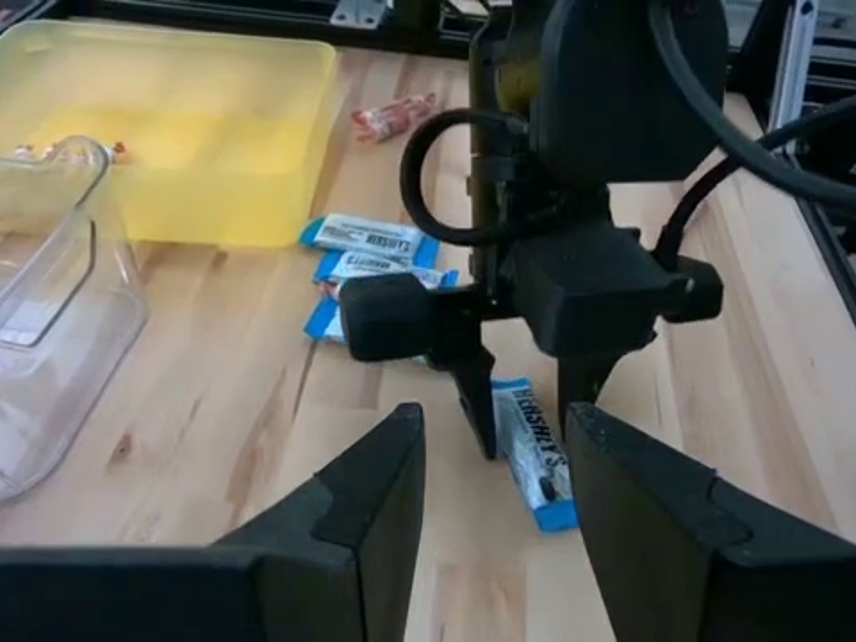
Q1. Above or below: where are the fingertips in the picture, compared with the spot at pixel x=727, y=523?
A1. above

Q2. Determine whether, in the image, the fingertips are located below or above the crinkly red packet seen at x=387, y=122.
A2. below

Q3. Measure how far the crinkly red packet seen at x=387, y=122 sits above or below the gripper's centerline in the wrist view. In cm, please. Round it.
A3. 5 up

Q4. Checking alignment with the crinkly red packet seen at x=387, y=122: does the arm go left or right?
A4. left

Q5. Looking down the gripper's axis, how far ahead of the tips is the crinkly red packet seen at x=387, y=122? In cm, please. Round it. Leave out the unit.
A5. 43

